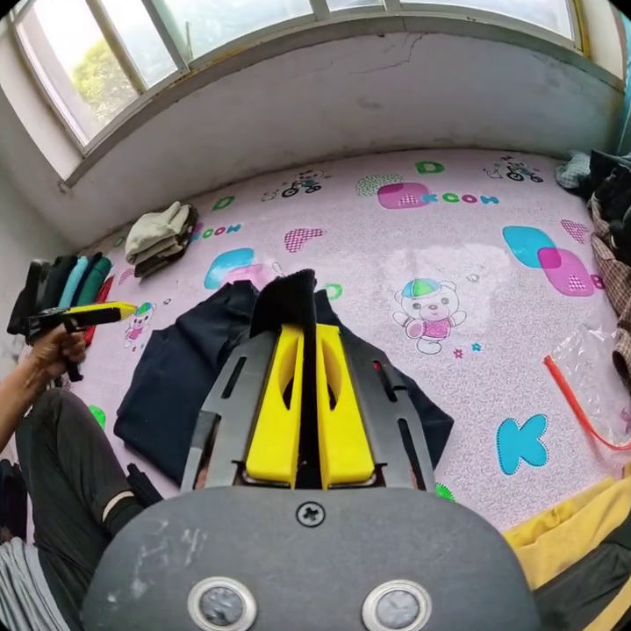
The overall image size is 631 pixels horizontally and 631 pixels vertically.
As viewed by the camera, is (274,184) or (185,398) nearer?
(185,398)

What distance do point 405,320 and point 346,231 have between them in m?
0.293

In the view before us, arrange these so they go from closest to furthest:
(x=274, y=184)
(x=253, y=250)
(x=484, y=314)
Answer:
(x=484, y=314) → (x=253, y=250) → (x=274, y=184)

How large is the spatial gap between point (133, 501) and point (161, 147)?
4.180ft

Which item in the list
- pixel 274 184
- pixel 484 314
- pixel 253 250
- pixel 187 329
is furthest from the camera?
pixel 274 184

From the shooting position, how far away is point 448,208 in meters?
0.556

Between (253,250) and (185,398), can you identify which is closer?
(185,398)

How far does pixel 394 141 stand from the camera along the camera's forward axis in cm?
76.7

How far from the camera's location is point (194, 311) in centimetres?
54.5

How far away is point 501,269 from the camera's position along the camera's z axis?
422 millimetres

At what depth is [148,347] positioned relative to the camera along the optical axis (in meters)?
0.537

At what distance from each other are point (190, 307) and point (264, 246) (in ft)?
0.859

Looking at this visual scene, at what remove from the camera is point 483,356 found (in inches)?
13.73

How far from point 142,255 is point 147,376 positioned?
1.550 feet

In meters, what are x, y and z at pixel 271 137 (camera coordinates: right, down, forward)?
(-0.169, -0.696, 0.810)

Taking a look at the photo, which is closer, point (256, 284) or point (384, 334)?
point (384, 334)

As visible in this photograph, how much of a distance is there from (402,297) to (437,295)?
0.224 ft

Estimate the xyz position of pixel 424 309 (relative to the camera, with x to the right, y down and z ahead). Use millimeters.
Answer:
(200, -12, 426)

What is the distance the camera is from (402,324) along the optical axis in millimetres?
423

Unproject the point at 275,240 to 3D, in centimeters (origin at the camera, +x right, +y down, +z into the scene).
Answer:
(-11.1, -20.5, 65.3)

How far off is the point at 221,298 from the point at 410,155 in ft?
2.654

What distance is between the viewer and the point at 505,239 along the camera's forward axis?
45.9 centimetres

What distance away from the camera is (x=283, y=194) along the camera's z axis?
794mm
